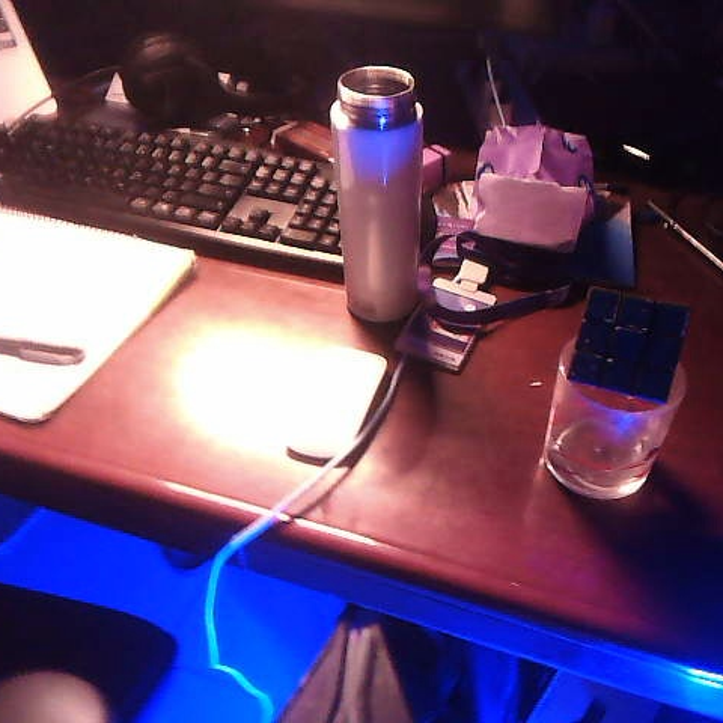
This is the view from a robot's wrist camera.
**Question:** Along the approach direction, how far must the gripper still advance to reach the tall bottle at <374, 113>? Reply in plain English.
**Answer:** The approach depth from the fingertips to the tall bottle at <374, 113> is about 0.432 metres.

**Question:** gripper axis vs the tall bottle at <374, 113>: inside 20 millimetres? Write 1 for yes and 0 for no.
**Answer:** 0

